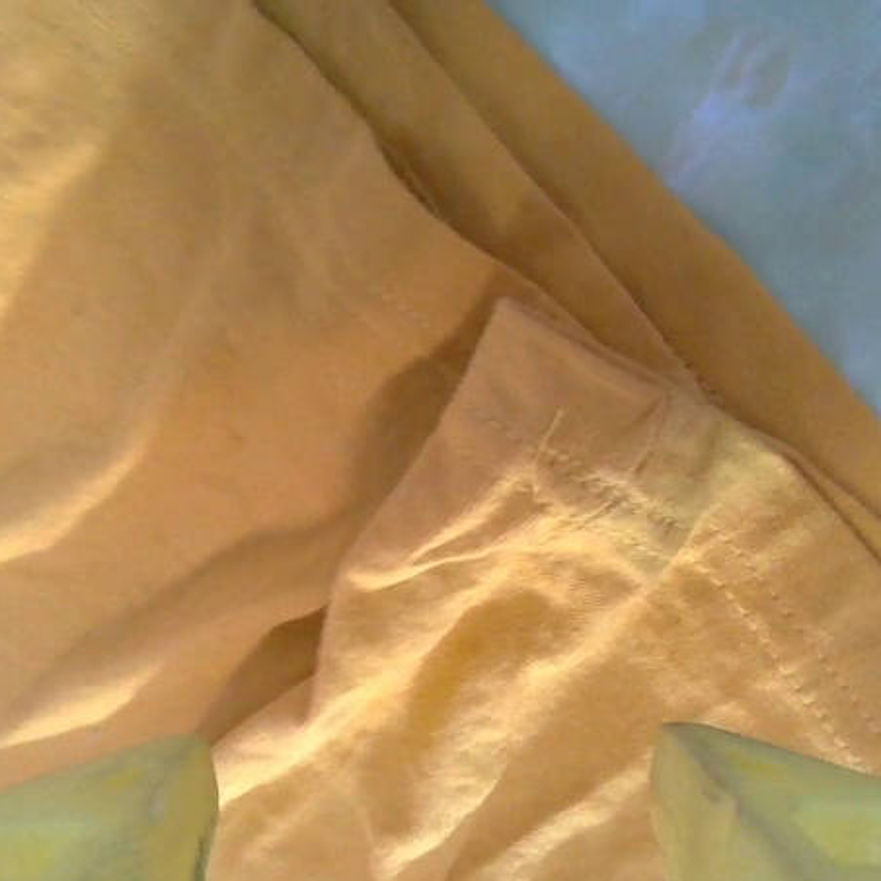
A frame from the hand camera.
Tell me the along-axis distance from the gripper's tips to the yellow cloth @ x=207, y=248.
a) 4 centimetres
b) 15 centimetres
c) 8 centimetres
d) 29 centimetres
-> c)
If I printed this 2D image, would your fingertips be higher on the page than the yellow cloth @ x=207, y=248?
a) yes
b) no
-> b)
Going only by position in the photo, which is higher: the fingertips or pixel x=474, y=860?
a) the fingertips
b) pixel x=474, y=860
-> a)
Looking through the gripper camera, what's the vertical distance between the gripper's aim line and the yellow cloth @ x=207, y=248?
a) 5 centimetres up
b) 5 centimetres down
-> a)
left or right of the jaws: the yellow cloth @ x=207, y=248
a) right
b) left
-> b)
